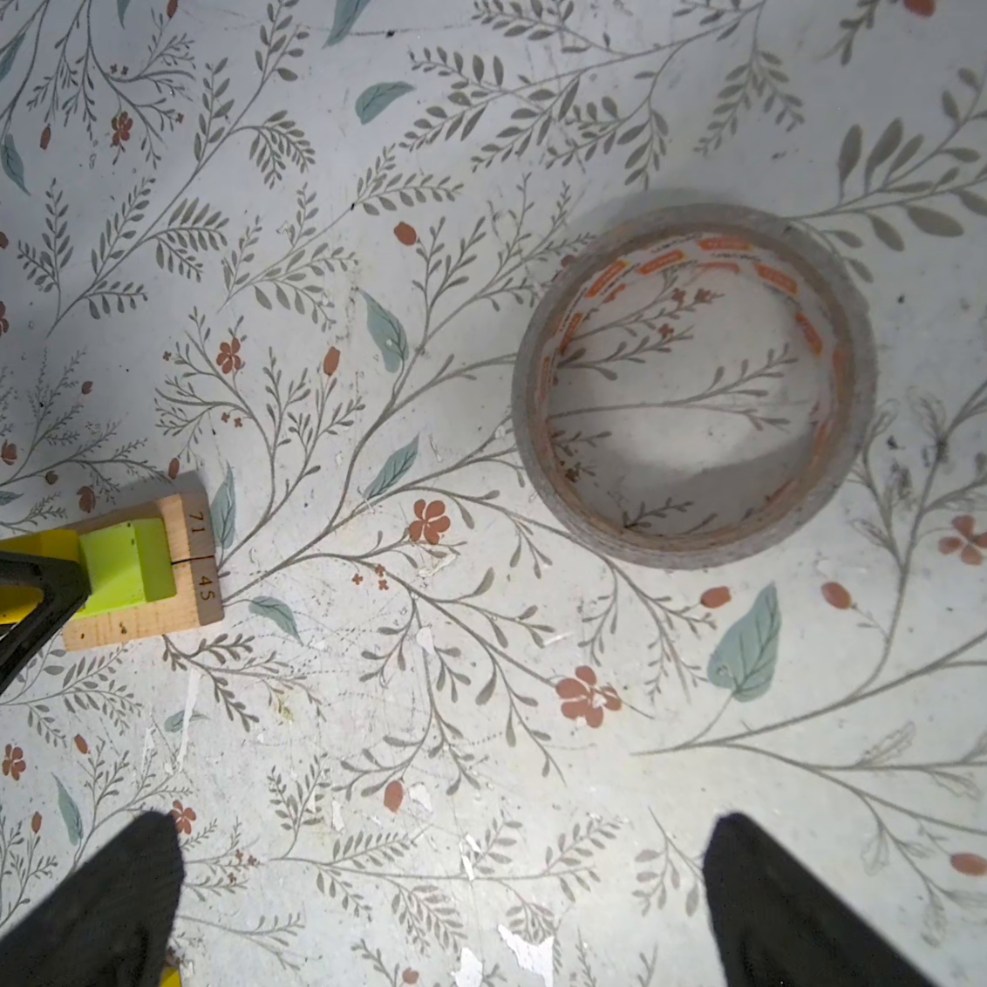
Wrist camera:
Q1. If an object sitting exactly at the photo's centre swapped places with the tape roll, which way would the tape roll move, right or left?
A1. Left.

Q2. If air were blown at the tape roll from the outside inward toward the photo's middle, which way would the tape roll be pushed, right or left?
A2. Left.

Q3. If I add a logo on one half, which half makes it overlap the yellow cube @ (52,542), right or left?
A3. Left.

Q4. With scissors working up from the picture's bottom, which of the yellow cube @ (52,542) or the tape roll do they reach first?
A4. The yellow cube.

